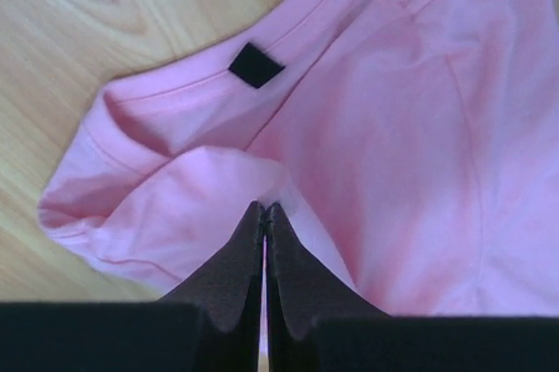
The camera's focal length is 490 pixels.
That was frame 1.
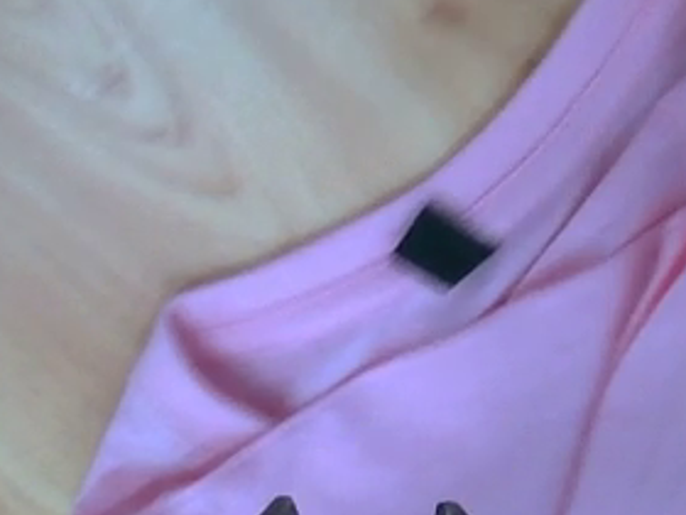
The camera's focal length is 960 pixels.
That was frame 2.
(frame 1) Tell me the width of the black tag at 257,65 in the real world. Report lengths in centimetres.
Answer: 1.9 centimetres
